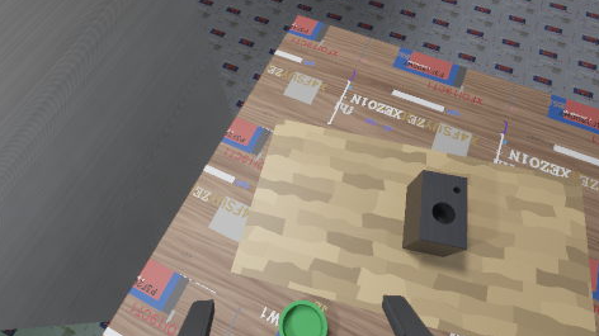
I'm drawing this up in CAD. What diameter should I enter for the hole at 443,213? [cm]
2.4

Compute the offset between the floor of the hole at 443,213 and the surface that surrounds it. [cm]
3.1

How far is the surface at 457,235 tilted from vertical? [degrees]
90

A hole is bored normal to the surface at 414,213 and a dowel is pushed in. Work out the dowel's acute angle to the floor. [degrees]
1

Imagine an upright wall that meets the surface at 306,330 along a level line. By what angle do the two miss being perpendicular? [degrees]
0

